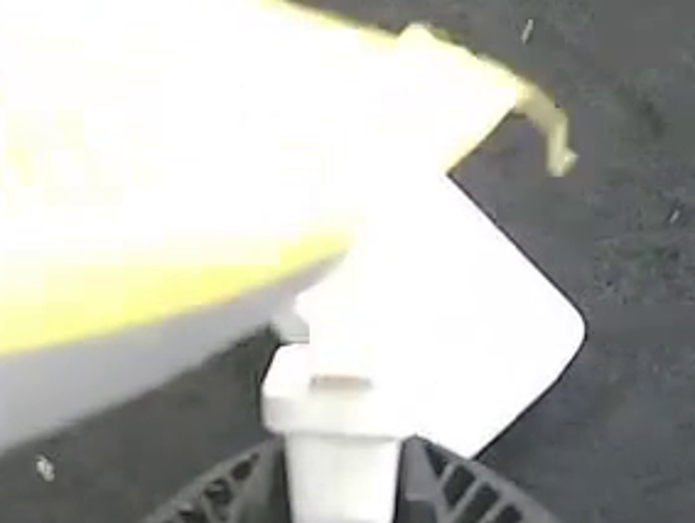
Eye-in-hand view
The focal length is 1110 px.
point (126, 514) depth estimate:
15.9 cm
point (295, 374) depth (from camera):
10.9 cm
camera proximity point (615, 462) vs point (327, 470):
point (327, 470)
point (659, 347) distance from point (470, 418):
4.7 cm
